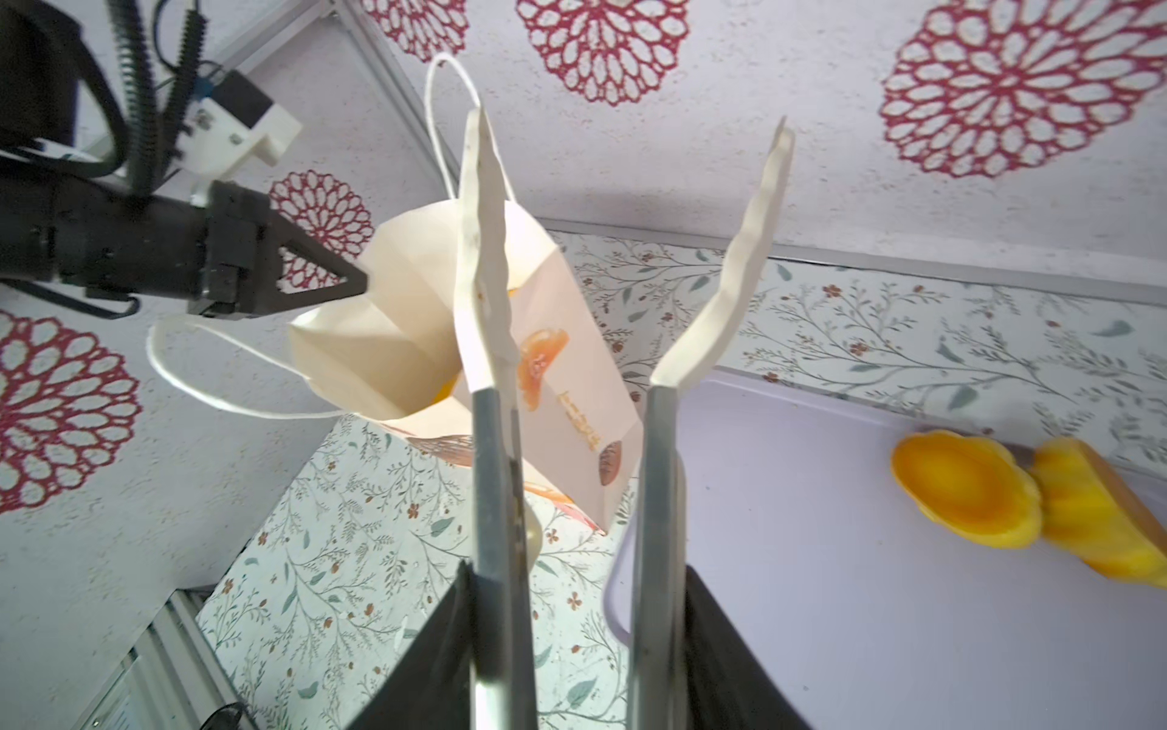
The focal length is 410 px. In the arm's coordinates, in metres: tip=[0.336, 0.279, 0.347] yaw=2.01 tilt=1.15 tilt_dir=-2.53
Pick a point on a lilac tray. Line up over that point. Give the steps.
Lilac tray: at (901, 627)
Going straight down, the gripper lands at: (574, 588)
Offset right in the picture ≈ 0.139 m
Offset up in the picture ≈ 0.015 m (as if seen from straight overhead; perspective puts the point's pixel below the landing spot)
Picture right, in the arm's axes = (cos(yaw), sin(yaw)) = (cos(2.01), sin(2.01)) = (-0.425, 0.905)
Picture up, in the arm's axes = (-sin(yaw), cos(yaw)) = (-0.905, -0.425)
Move = offset right × picture right + offset up × picture up = 0.139 × (-0.425, 0.905) + 0.015 × (-0.905, -0.425) = (-0.073, 0.119) m
Goal = tip + move = (0.336, 0.279) + (-0.073, 0.119) = (0.263, 0.398) m
Distance to move = √((-0.073)² + 0.119²) = 0.140 m
Lined up to begin with (within 0.02 m)? 0.140 ≥ 0.02, so no
